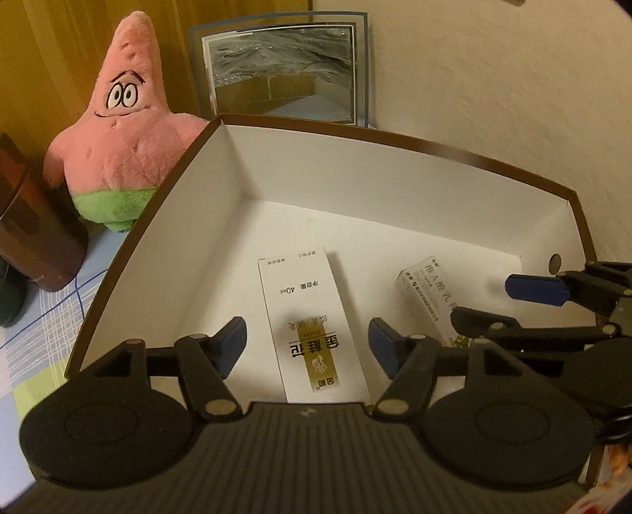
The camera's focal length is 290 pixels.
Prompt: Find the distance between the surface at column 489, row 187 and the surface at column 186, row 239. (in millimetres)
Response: 264 mm

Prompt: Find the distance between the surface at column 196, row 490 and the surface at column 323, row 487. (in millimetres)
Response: 22 mm

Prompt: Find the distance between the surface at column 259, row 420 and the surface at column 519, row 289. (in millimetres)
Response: 194 mm

